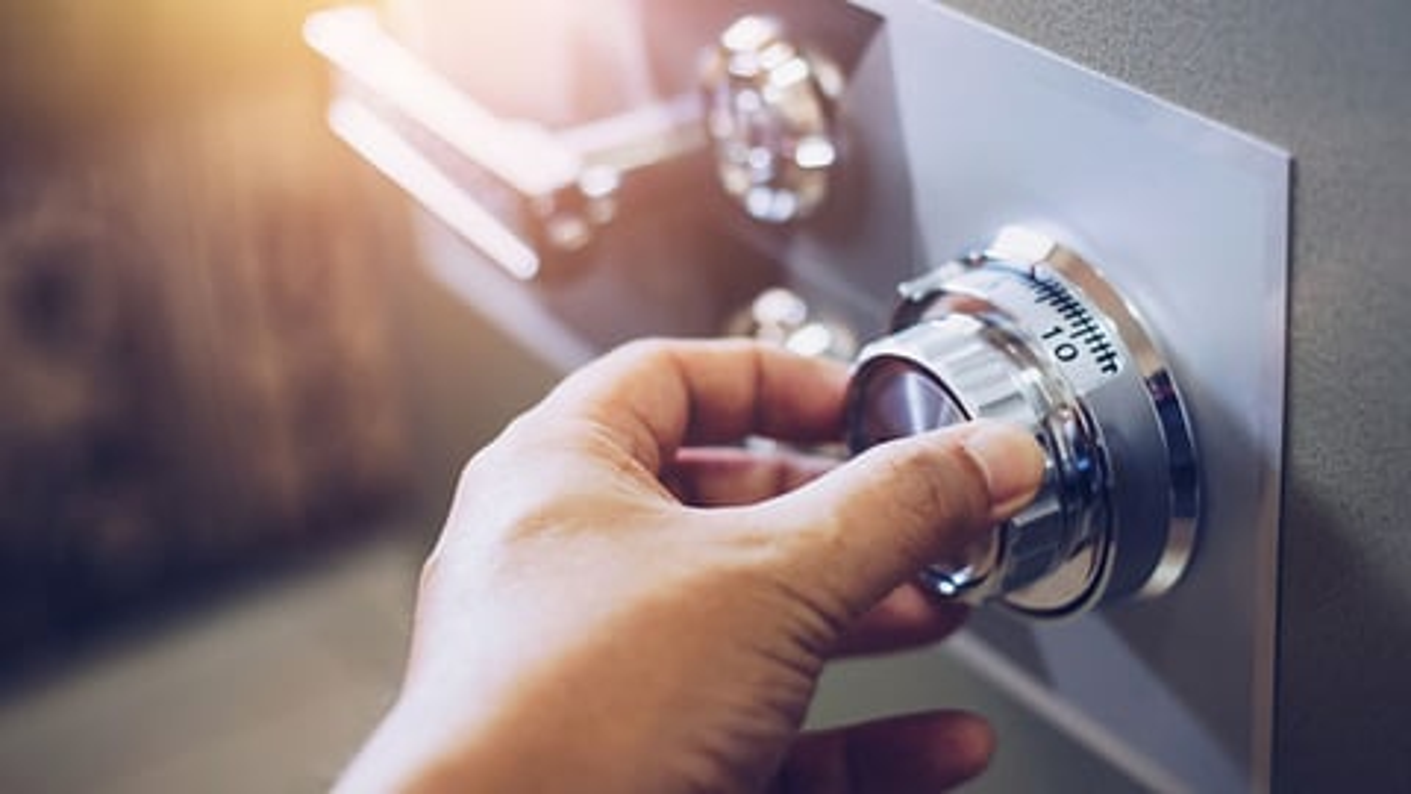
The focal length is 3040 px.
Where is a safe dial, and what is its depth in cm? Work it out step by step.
Position in the image: (1071, 410)
Edge pixels: (948, 263), (1144, 595)
Span in the image = √((1144 - 948)² + (595 - 263)²) = 386 px
True span ≈ 7.8 cm
Depth = focal length · true span / span in the image = 3040 · 7.8 / 386 = 61.4 cm
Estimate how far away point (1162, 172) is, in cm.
58.0
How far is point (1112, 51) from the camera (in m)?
0.580
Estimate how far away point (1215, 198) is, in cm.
56.8
